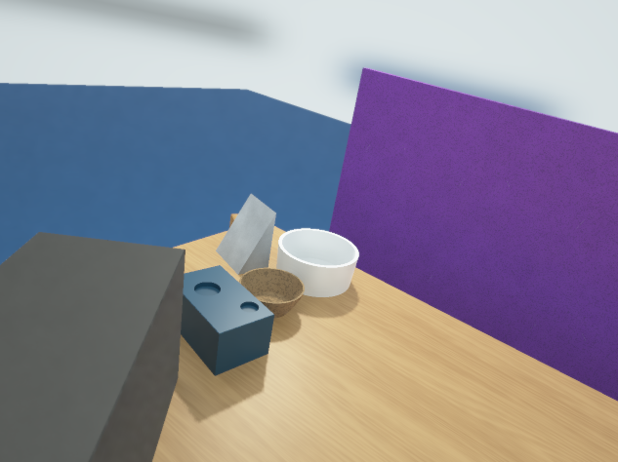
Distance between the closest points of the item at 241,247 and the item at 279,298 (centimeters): 4.1cm
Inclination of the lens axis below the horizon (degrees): 25 degrees
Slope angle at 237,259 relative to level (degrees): 62 degrees
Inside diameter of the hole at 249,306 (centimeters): 1.9cm
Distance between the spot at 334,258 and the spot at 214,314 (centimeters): 26.9cm
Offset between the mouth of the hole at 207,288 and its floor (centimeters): 0.6cm
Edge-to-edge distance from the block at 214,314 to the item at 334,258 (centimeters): 9.4cm
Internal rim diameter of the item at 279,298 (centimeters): 7.5cm
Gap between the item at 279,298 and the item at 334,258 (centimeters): 0.9cm
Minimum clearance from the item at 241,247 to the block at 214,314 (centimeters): 7.0cm
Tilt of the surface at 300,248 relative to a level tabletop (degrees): 87 degrees
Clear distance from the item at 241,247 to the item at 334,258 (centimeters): 0.9cm
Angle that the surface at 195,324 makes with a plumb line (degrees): 0 degrees
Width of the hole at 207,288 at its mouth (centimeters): 2.7cm
